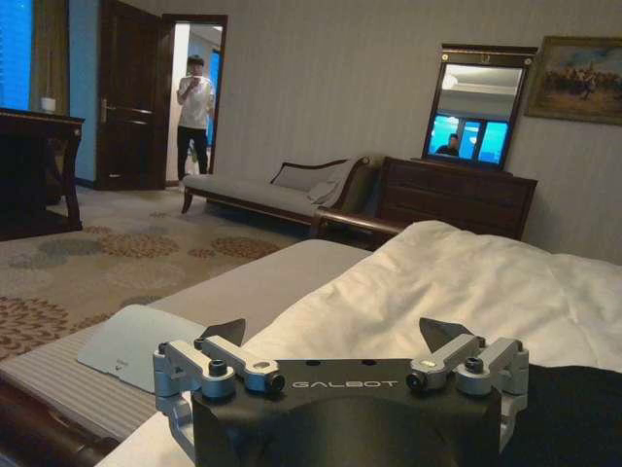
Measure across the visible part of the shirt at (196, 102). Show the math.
Actual size ≈ 38.8 cm
Edge pixels: (178, 102), (213, 102)
Size in the image = 213 - 178 = 35 px
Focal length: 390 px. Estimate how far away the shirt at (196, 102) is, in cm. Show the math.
Distance = focal length × actual size / size in the image = 390 × 38.8 / 35 = 432.3 cm
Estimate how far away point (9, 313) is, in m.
1.614
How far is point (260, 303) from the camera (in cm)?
107.4
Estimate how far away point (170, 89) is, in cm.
458.1
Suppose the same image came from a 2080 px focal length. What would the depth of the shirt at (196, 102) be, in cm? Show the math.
Distance = focal length × actual size / size in the image = 2080 × 38.8 / 35 = 2305.8 cm
